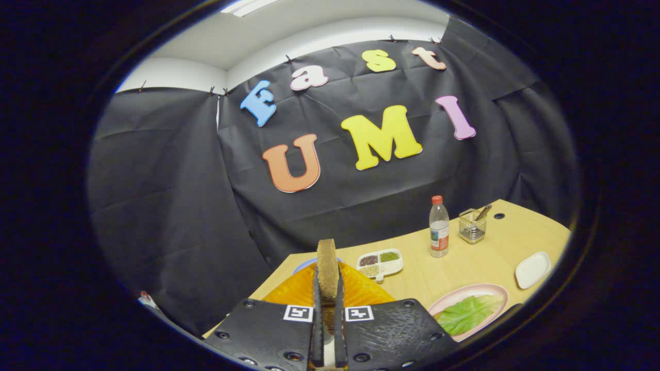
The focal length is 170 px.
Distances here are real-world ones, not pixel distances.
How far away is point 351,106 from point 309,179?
508 mm

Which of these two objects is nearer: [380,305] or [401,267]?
[380,305]

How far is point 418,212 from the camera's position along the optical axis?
793 mm

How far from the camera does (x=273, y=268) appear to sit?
0.885 metres

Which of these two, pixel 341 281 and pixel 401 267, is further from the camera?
pixel 401 267

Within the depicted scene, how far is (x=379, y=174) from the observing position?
32.20 inches

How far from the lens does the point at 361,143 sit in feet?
2.677

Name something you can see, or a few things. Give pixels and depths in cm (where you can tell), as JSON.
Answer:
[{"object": "pale wooden table", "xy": [464, 268]}, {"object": "green leaf", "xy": [466, 313]}, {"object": "wire basket", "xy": [472, 226]}, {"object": "red cap", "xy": [437, 200], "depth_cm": 42.2}, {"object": "small white dish", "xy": [532, 269]}, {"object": "pink plate", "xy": [495, 289]}]

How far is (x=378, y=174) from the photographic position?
0.819 m

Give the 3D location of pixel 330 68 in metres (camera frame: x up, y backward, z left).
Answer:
(0.856, -0.762, 0.029)

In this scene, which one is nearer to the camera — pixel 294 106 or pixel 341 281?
pixel 341 281

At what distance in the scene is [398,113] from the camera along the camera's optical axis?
29.85 inches

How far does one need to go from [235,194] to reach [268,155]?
33.2cm

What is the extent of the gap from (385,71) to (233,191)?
124.2cm

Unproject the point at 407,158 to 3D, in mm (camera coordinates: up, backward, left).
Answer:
(174, -790, -372)

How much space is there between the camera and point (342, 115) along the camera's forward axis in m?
0.806

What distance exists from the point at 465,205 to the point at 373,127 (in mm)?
748

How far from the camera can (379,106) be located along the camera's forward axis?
769mm
